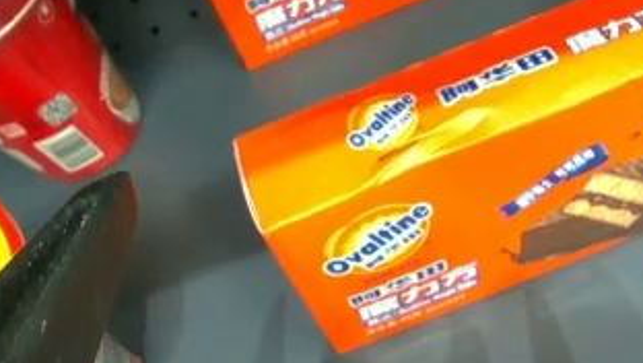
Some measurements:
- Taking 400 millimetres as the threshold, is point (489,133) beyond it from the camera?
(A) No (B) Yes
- A
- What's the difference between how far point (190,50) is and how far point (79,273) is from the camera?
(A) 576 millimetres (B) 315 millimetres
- B
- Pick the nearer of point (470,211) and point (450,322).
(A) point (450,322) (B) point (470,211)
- B
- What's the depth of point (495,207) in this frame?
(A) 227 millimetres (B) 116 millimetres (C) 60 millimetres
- A
